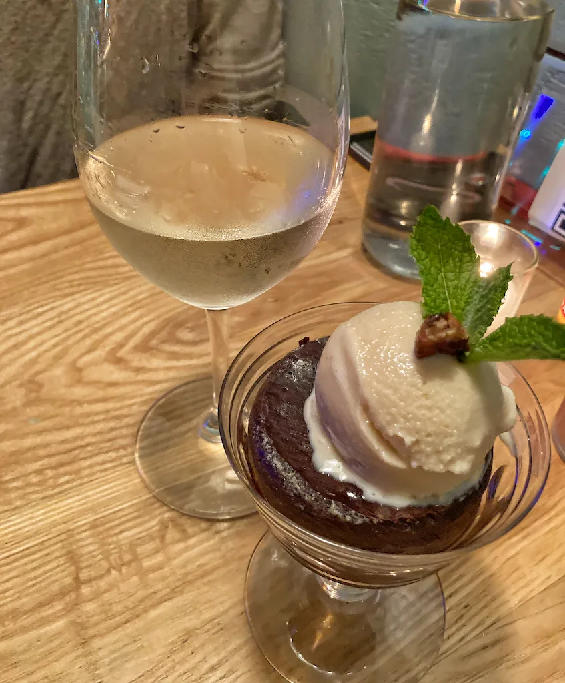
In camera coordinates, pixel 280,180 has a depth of 28.3 cm.
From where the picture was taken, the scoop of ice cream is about 25.2 cm away.
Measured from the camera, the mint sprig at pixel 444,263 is 26.8 cm away.
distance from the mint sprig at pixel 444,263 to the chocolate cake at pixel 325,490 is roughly 7.4 cm
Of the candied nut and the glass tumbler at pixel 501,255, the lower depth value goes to the candied nut.
